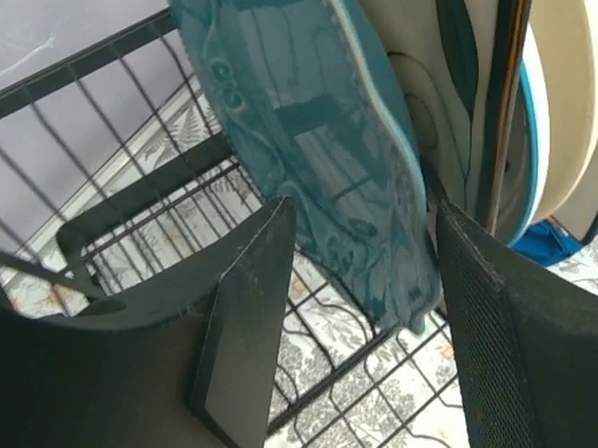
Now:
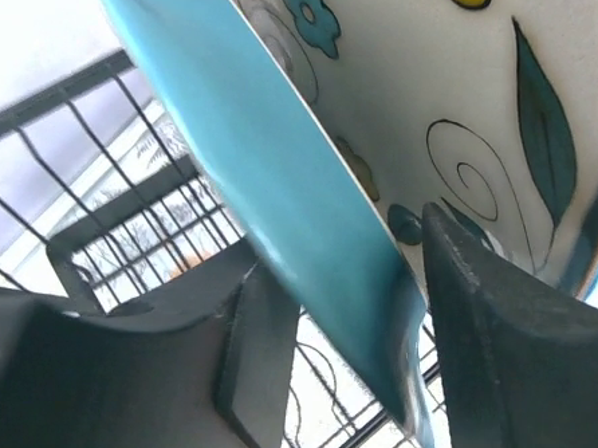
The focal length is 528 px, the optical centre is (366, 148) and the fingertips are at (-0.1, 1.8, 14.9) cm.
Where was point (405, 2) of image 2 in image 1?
out of view
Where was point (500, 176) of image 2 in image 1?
[434, 95]
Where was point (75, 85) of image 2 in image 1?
[84, 58]
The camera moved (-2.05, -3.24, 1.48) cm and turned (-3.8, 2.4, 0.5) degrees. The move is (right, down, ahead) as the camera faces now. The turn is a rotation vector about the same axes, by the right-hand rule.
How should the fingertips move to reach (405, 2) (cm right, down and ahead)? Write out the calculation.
Match in image 1: out of view, so can't triangulate
Depth ≈ 13.3 cm
Right of the camera = (x - centre x) × depth / focal length = (405 - 366) × 13.3 / 528 = 1.0 cm
Down from the camera = (y - centre y) × depth / focal length = (2 - 148) × 13.3 / 528 = -3.7 cm
Offset = (right, down, depth) - fingertips = (1.0, -3.7, 13.3) - (-0.1, 1.8, 14.9) = (1.1, -5.5, -1.6) cm
Between the fingers? no
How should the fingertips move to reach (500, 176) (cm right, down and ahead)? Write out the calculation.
Match in image 1: (434, 95)
Lens distortion: small
Without the rotation = (434, 95) rotated by (3.8, -2.4, -0.5) degrees = (412, 59)
Parallax in y = 59 - 176 = -117 px
Pixels from centre = 59 - 148 = -89 px
Depth = (focal length × move down - pixels from centre × move ahead) / parallax = (528 × (-3.24) - (-89) × 1.48) / (-117) = (-1710.72 - (-131.72)) / (-117) = -1579 / (-117) = 13.5 cm
Right of the camera = (x - centre x) × depth / focal length = (500 - 366) × 13.5 / 528 = 3.4 cm
Down from the camera = (y - centre y) × depth / focal length = (176 - 148) × 13.5 / 528 = 0.7 cm
Offset = (right, down, depth) - fingertips = (3.4, 0.7, 13.5) - (-0.1, 1.8, 14.9) = (3.5, -1.1, -1.4) cm
Between the fingers? maybe
